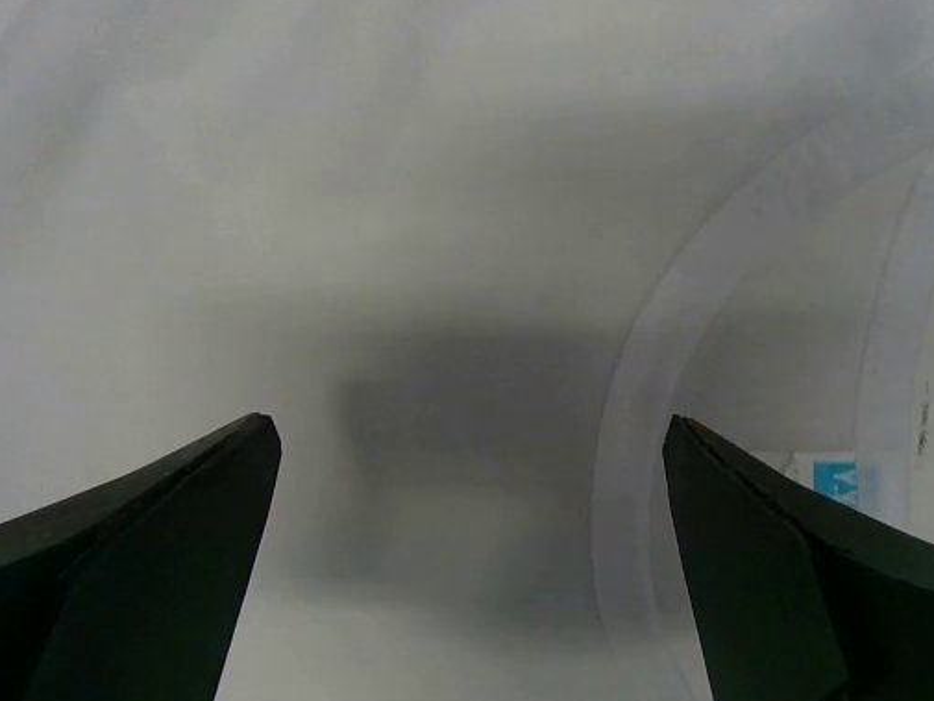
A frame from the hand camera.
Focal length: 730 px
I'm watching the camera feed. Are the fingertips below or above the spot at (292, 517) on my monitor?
above
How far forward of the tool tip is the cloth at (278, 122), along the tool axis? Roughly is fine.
6 cm
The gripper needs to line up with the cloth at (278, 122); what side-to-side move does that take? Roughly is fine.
left 4 cm
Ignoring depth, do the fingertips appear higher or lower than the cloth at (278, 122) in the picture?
lower
